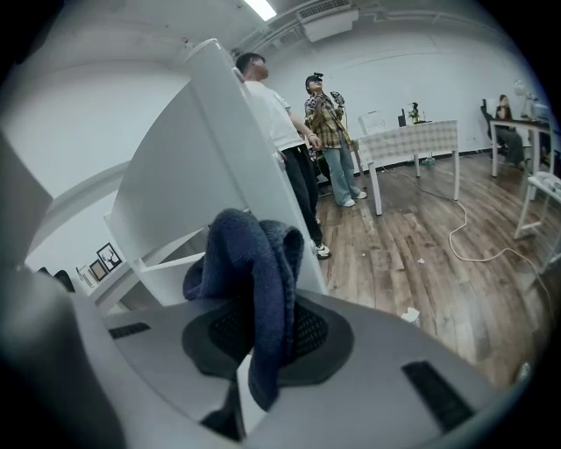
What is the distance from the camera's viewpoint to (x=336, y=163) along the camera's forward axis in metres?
1.371

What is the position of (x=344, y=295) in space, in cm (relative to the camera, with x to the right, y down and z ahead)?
(38.7, 40.7, 64.7)

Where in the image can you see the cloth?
[255,273]

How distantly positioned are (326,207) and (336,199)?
173mm

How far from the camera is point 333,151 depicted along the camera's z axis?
4.356ft

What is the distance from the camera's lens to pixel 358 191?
1.549m

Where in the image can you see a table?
(412, 140)

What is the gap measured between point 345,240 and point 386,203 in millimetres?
718

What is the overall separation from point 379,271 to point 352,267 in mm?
175

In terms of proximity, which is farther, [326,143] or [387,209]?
[326,143]

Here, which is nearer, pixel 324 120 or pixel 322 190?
pixel 324 120

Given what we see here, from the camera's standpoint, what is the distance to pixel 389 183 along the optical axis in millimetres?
1509

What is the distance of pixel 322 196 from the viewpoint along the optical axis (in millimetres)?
2100

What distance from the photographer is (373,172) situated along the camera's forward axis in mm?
940

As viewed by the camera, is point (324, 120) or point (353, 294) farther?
point (324, 120)

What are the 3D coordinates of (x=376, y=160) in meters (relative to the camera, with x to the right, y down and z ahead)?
(0.823, -0.514, 0.870)

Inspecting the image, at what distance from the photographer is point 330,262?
0.913m

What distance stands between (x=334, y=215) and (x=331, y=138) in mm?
894

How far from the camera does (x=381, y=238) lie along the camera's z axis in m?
0.856
